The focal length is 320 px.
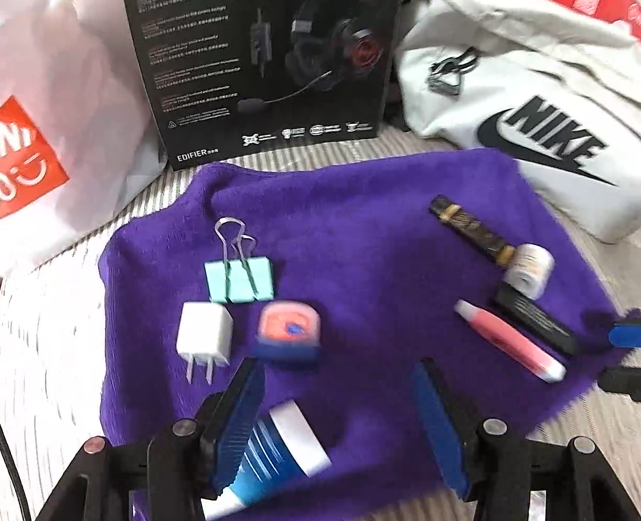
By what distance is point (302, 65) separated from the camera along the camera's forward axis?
9.16 inches

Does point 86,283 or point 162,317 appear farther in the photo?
point 86,283

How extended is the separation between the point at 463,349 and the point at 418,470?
82 millimetres

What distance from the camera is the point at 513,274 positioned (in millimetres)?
198

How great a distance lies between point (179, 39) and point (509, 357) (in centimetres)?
32.7

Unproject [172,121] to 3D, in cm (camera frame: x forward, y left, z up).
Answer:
(24.2, 12.9, 12.2)

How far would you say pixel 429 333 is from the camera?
0.636ft

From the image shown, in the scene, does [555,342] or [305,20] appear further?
[305,20]

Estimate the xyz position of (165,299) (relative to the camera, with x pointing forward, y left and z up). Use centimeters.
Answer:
(20.2, 10.7, -2.5)

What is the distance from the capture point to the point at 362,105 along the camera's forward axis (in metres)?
0.280

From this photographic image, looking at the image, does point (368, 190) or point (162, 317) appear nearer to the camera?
point (162, 317)

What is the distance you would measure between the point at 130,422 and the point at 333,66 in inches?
11.54

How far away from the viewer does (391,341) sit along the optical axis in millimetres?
191

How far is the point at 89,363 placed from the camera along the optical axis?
0.600 feet

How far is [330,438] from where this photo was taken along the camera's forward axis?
15.9 cm

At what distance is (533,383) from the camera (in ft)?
0.556

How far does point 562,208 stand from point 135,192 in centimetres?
41.6

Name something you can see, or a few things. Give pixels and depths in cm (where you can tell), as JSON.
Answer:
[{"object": "white cap", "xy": [301, 437], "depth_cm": 12.9}, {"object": "pink pen-shaped tube", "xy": [509, 341], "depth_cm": 17.4}, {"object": "mint binder clip", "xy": [239, 280], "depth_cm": 20.0}, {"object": "white MINISO bag", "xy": [19, 160]}, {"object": "small white roll", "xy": [530, 270], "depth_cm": 18.9}, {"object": "black headset box", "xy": [265, 39], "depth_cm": 20.4}]
